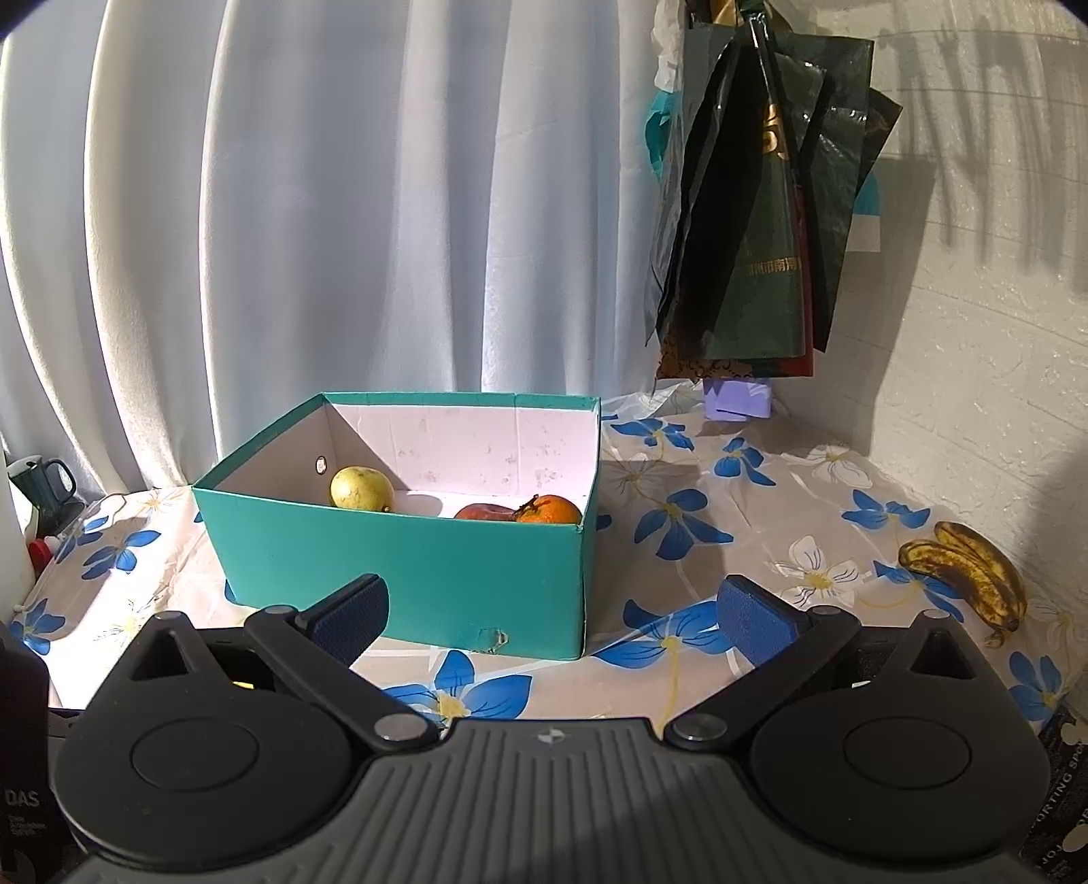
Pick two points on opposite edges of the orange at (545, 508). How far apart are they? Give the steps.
Real size ≈ 3.5 cm
Edges: (519, 508), (579, 510)
Size in the image = √((579 - 519)² + (510 - 508)²) = 60 px
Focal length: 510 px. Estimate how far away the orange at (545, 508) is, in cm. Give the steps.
Depth = focal length · real size / size in the image = 510 · 3.5 / 60 = 29.8 cm
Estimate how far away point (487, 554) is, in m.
0.280
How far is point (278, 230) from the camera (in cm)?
45.4
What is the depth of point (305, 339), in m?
0.528
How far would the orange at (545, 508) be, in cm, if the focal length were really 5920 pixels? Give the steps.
Depth = focal length · real size / size in the image = 5920 · 3.5 / 60 = 345.3 cm
